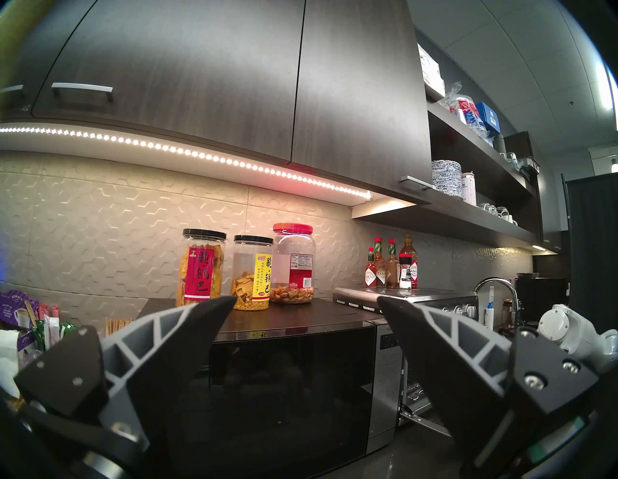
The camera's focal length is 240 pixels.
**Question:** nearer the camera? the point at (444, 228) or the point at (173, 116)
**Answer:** The point at (173, 116).

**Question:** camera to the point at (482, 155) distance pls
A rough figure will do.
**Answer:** Roughly 1048 mm.

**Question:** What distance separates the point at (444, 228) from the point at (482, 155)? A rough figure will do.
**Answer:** Roughly 433 mm.

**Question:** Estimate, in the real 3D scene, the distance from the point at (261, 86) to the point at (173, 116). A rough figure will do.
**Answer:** Roughly 176 mm.

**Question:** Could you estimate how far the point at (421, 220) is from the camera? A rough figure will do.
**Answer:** Roughly 901 mm.

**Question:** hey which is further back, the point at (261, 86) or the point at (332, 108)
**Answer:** The point at (332, 108).

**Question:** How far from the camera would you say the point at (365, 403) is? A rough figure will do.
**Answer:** Roughly 427 mm.

